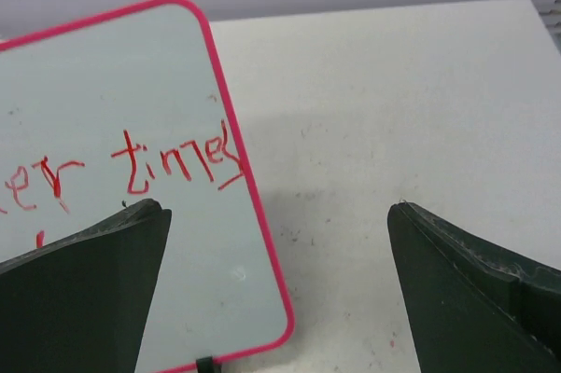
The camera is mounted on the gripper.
- Operator question: is the whiteboard located at (68, 121) to the gripper's left in this view?
= Yep
- How far must the end effector move forward until its tips are level with the whiteboard located at (68, 121) in centimetres? A rough figure will do.
= 12
